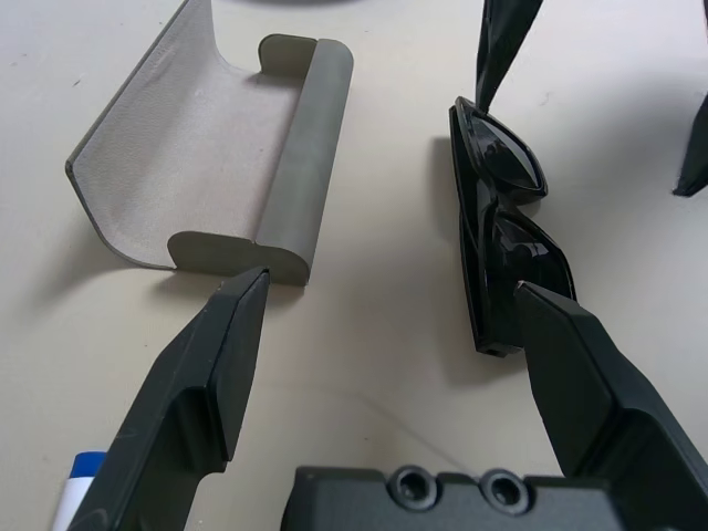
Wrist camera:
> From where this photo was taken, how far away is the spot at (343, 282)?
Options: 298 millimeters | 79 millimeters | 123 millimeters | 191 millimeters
191 millimeters
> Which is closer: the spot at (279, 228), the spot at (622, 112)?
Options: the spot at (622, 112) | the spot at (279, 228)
the spot at (279, 228)
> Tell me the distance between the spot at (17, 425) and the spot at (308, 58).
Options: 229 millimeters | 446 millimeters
229 millimeters
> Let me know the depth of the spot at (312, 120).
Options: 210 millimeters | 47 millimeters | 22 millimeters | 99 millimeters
210 millimeters
